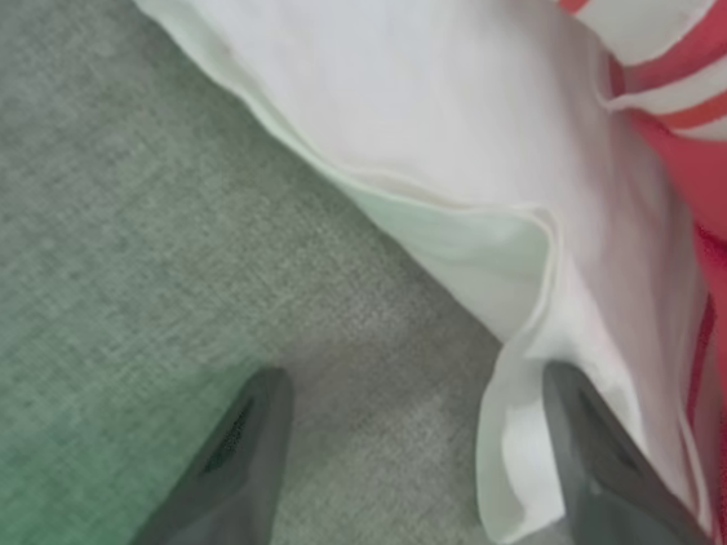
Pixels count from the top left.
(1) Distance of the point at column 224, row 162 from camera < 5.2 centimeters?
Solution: No.
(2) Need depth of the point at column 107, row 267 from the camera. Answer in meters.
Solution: 0.090 meters.
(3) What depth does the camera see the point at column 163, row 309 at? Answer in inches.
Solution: 3.6 inches.
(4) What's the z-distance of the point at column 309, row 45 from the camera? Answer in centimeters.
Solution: 9.8 centimeters.
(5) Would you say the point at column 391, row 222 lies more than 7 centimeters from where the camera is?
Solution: Yes.
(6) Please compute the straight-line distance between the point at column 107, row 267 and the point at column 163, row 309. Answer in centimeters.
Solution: 0.9 centimeters.
